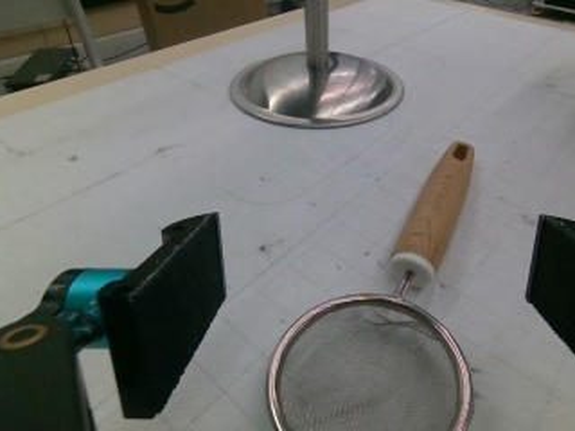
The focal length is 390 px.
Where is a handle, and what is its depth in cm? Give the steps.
Pixel: (433, 216)
Edge pixels: (416, 203), (456, 220)
Span in the image = sqrt((456 - 416)**2 + (220 - 203)**2) = 43 px
Real span ~ 2.2 cm
Depth = focal length * real span / span in the image = 390 * 2.2 / 43 = 20.0 cm
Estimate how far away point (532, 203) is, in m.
0.23
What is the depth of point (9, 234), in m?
0.20
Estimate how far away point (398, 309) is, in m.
0.16
